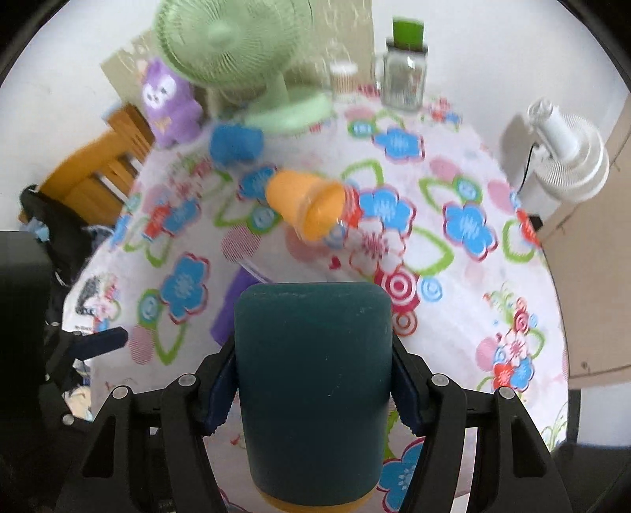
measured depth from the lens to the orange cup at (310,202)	22.5 cm
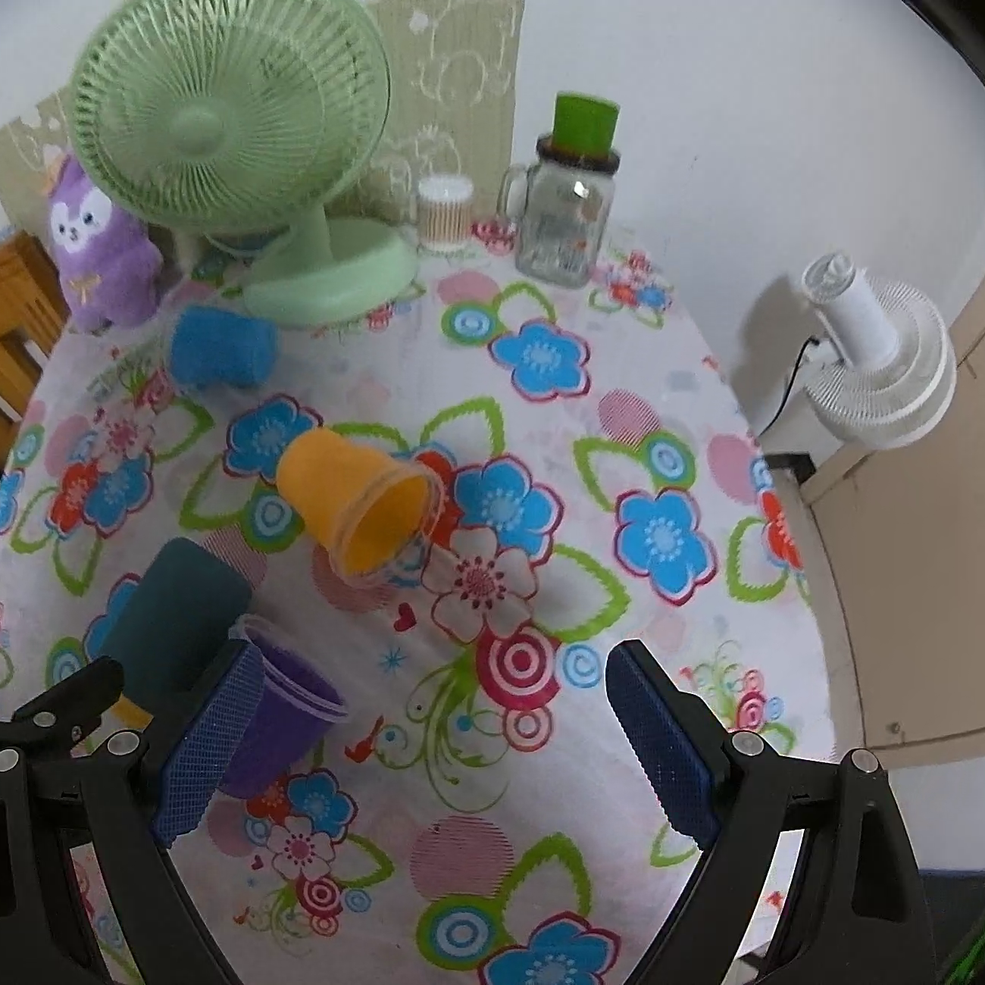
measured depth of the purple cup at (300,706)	19.6 cm
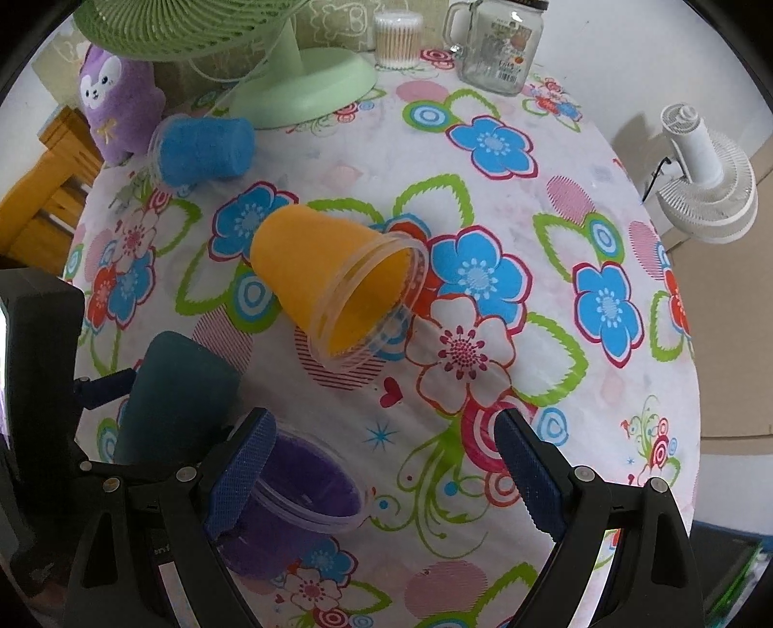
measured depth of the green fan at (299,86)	22.4 cm
